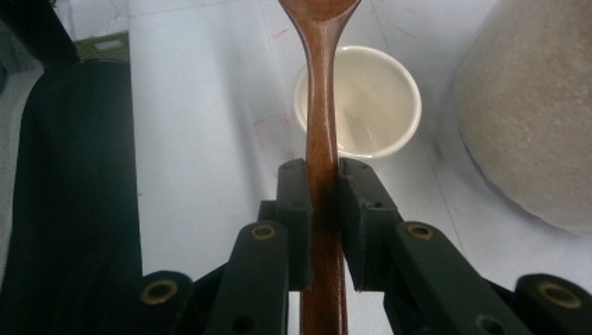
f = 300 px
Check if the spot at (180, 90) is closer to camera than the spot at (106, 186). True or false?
true

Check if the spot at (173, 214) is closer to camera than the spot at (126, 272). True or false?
true

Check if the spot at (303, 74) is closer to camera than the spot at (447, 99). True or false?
true

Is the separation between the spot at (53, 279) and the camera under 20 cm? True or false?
false

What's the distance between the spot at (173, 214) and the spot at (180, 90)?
About 9.2 cm.

